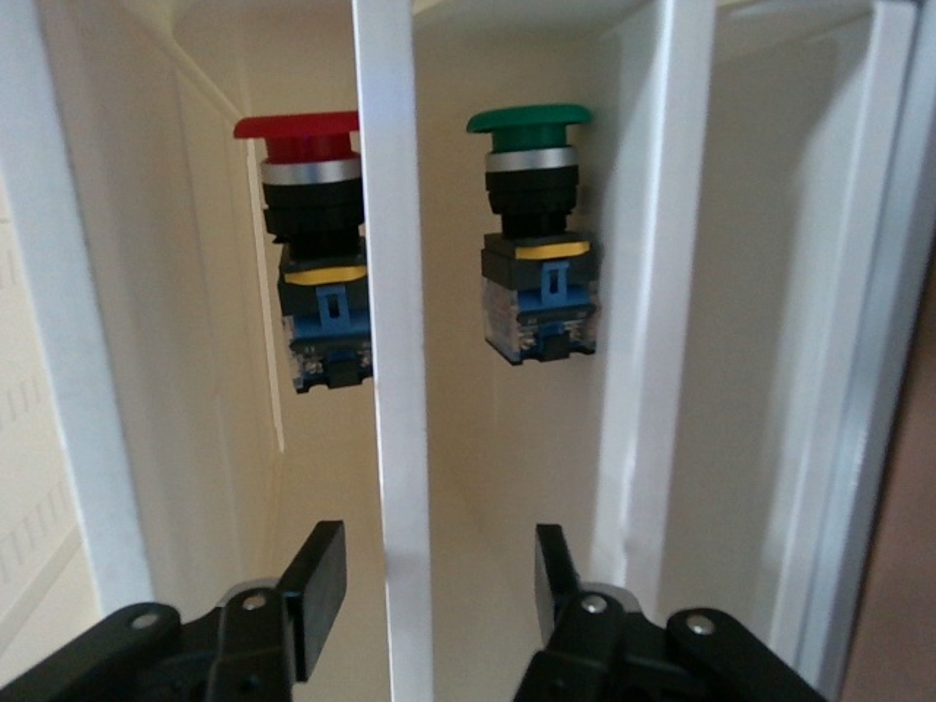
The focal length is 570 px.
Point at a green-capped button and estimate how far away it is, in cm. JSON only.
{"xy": [524, 127], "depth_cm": 16.3}
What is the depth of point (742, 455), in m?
0.212
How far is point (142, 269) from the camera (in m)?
0.141
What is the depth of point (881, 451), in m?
0.177
